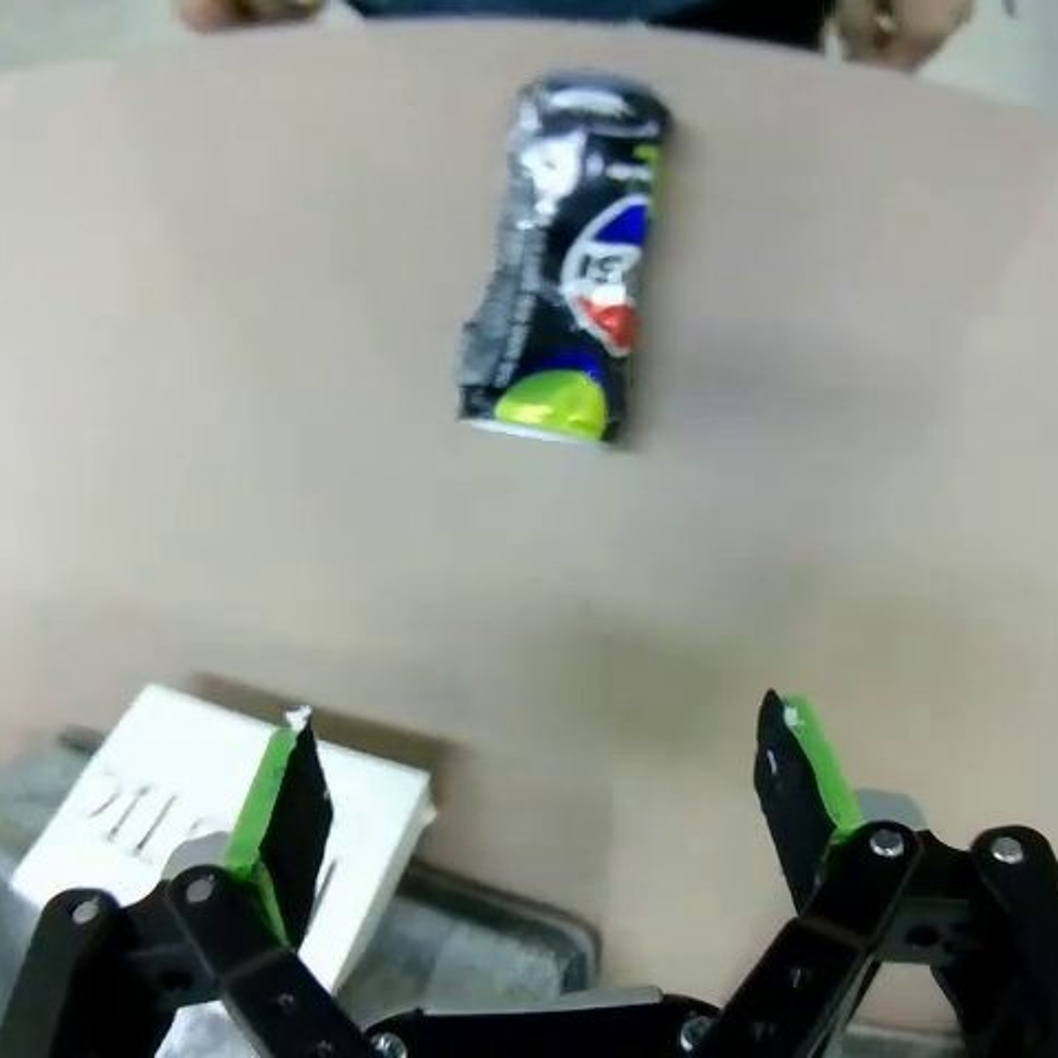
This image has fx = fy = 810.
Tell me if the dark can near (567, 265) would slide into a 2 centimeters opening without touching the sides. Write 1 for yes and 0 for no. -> 0
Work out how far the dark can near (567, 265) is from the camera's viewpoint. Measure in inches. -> 8.7 inches
